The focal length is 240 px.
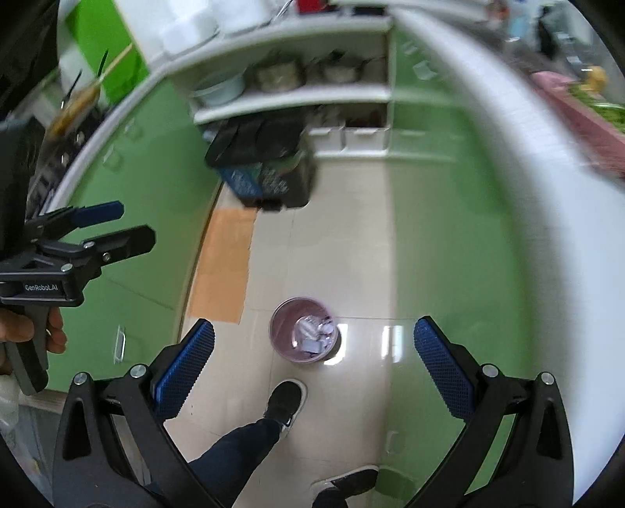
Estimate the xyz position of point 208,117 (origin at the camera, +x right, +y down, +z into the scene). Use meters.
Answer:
(-0.504, -0.665, 0.945)

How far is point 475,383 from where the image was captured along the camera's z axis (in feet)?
0.197

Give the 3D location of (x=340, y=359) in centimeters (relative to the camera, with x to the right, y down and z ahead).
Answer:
(10.2, 38.5, 83.5)

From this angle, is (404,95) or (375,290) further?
(375,290)

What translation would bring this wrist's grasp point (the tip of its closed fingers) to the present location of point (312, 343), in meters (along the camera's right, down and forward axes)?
(-0.002, 0.277, 0.696)

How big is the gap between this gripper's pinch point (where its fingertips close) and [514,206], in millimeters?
177

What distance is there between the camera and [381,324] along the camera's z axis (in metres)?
0.864

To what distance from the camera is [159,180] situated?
79.8 cm

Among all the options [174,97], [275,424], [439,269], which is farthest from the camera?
[174,97]

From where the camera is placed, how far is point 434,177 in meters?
0.378

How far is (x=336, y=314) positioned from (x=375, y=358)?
229 mm

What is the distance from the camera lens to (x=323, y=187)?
3.820ft

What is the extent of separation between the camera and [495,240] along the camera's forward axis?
18.0cm

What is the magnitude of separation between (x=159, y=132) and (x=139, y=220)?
36.8 centimetres

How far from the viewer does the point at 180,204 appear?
95.2cm

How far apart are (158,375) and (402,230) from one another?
83.5cm

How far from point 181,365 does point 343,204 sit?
3.555 ft

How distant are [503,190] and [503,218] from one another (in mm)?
25

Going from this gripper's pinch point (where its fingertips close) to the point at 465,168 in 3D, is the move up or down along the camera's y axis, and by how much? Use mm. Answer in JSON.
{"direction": "up", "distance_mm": 145}

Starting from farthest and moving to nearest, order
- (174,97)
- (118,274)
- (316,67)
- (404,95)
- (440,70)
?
(316,67)
(174,97)
(118,274)
(404,95)
(440,70)

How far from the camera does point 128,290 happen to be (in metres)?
0.664

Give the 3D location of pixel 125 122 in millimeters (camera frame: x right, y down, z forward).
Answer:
(-651, -464, 549)

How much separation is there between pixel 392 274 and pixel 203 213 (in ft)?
3.134

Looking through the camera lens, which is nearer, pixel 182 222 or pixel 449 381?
pixel 449 381

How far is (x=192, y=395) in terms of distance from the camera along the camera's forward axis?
0.840 metres

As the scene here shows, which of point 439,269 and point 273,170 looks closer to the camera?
point 439,269

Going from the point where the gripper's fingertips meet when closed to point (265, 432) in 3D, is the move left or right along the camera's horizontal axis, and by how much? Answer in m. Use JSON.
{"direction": "left", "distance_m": 0.144}
